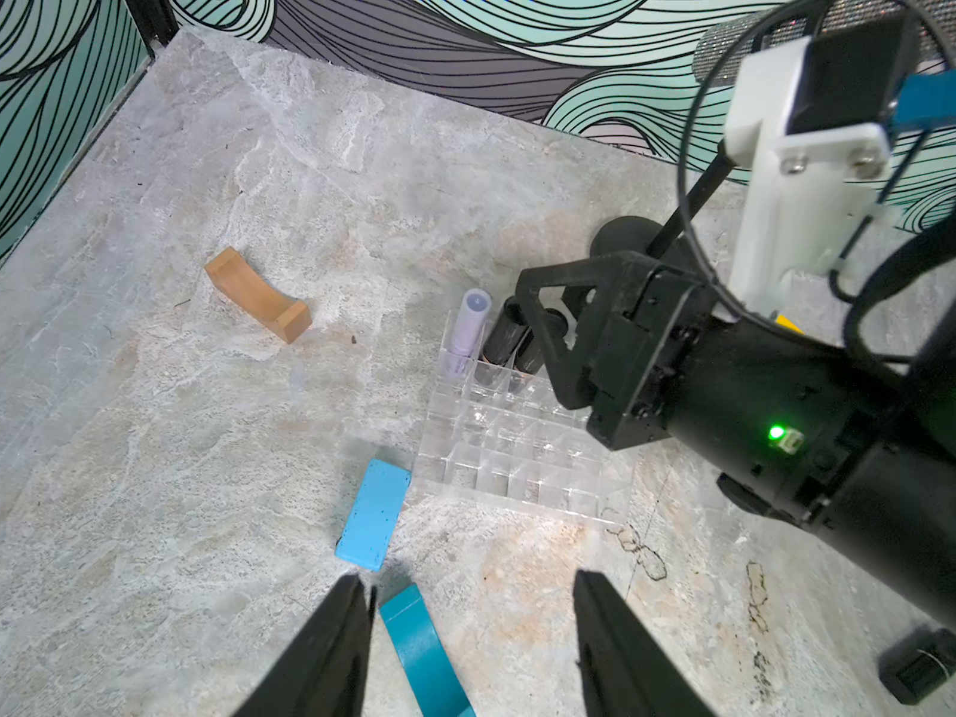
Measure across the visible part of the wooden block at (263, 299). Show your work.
Actual size ≈ 8.2 cm
Edge pixels: (212, 260), (305, 330)
Size in the image = √((305 − 212)² + (330 − 260)²) = 116 px
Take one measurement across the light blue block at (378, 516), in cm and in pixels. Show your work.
Actual size ≈ 2.8 cm
Edge pixels: (352, 507), (396, 523)
Size in the image = √((396 − 352)² + (523 − 507)²) = 47 px
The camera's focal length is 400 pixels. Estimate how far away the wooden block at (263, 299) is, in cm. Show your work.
Distance = focal length × actual size ÷ size in the image = 400 × 8.2 ÷ 116 = 28.3 cm
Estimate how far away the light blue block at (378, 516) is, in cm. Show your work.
Distance = focal length × actual size ÷ size in the image = 400 × 2.8 ÷ 47 = 23.8 cm
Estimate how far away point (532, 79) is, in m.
0.47
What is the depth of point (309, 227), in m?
0.36
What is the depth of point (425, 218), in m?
0.39
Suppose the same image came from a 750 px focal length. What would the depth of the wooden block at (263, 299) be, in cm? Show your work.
Distance = focal length × actual size ÷ size in the image = 750 × 8.2 ÷ 116 = 53.0 cm
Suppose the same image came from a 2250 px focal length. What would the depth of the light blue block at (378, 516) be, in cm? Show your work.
Distance = focal length × actual size ÷ size in the image = 2250 × 2.8 ÷ 47 = 134.0 cm
